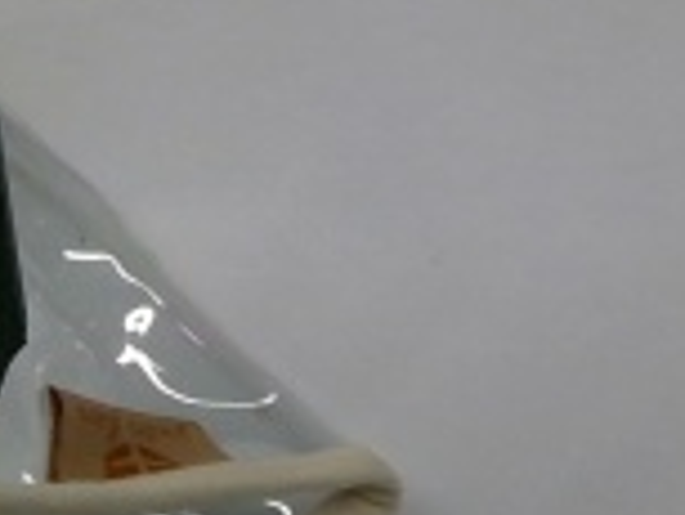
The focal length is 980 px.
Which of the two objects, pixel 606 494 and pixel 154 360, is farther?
pixel 154 360

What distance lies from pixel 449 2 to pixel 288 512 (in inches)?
6.87

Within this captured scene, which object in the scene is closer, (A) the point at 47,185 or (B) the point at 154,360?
(B) the point at 154,360

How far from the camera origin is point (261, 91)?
0.863 feet

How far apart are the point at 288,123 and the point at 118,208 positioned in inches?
1.93

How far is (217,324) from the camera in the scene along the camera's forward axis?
0.689 feet

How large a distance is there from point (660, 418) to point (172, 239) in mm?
113

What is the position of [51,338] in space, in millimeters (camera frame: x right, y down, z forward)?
(-59, 16, 208)

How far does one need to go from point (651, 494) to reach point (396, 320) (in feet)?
0.20

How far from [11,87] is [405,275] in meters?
0.12

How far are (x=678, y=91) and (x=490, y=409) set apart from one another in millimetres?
119

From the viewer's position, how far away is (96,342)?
207 mm

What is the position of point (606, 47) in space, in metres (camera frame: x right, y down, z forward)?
(0.077, -0.062, 0.275)

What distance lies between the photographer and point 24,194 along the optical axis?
0.24 meters

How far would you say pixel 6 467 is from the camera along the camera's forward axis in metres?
0.19

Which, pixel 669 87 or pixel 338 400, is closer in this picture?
pixel 338 400

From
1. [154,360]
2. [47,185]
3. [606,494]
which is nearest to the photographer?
[606,494]

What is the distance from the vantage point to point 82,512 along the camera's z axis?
14.2 centimetres

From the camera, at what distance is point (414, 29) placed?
282 mm

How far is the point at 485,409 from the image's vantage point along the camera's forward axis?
19.3cm

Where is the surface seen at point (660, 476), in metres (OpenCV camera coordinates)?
(0.060, 0.041, 0.182)

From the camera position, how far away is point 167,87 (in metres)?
0.27

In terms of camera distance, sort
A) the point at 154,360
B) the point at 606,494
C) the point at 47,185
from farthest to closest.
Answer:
the point at 47,185 > the point at 154,360 > the point at 606,494
